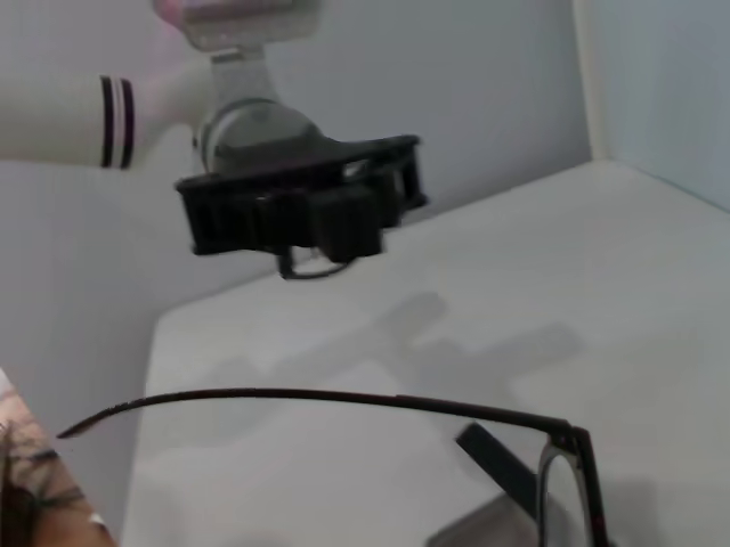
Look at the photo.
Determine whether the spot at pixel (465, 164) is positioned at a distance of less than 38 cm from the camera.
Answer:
nope
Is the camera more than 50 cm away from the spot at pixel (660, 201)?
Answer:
yep
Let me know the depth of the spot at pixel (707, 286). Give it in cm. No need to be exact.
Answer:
59 cm
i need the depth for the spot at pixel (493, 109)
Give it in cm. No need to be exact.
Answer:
83 cm
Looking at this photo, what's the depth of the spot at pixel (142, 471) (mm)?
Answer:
576 mm
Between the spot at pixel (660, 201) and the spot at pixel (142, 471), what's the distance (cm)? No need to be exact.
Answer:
58 cm
